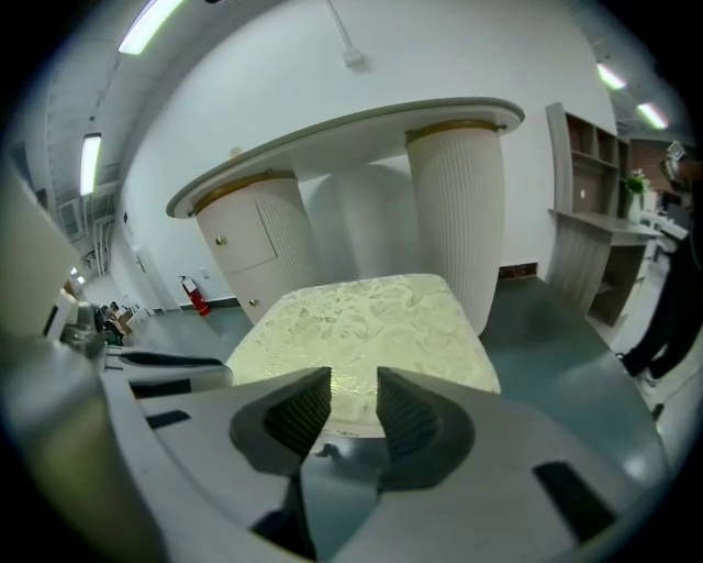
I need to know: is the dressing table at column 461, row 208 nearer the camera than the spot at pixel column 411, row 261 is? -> yes
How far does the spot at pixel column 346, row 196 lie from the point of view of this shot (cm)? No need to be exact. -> 79
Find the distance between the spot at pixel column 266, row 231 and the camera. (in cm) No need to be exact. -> 45
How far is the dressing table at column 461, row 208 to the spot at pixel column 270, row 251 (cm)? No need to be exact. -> 55
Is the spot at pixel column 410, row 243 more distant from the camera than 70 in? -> no
